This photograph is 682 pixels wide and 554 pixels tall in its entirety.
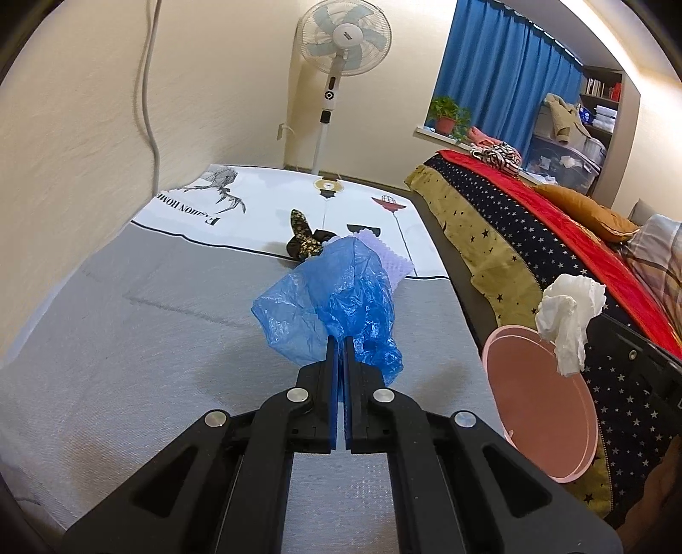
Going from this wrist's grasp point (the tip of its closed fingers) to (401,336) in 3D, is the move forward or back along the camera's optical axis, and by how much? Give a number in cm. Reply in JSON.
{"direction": "forward", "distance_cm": 12.8}

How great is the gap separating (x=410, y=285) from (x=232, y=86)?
0.615m

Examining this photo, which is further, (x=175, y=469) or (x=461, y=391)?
(x=461, y=391)

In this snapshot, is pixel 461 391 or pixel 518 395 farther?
pixel 518 395

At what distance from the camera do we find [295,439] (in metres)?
0.064

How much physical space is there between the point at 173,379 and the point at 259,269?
163mm

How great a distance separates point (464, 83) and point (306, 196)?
2.163 metres

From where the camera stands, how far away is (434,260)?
0.386 m

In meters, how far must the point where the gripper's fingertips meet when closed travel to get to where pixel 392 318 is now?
0.036

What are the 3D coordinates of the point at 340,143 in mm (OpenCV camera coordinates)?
(-3, -799, 1415)

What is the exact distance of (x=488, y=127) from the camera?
178.1 centimetres

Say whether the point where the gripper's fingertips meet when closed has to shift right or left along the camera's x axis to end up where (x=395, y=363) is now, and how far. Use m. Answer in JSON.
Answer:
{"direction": "right", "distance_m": 0.031}

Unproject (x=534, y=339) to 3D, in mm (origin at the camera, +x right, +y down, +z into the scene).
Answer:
(309, 97, 327)

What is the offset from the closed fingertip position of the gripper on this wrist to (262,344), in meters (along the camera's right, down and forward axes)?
(-0.069, 0.023, 0.089)

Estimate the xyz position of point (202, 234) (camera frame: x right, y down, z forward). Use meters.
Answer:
(-0.191, -0.062, 0.325)

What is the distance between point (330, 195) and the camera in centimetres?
51.4

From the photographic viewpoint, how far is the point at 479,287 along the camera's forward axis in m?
0.574

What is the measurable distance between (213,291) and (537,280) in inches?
21.41

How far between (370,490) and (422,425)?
0.408ft

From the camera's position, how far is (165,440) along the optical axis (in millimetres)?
127

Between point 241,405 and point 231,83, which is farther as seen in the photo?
point 231,83

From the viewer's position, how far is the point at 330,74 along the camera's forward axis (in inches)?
39.50

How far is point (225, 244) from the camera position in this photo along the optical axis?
32.1 centimetres

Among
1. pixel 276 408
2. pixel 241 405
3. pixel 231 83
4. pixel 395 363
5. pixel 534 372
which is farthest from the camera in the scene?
pixel 231 83

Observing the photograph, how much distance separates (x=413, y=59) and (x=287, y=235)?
1476mm

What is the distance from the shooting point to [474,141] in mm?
1628

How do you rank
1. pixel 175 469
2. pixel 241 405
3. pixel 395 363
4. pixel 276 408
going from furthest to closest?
pixel 241 405 → pixel 395 363 → pixel 276 408 → pixel 175 469
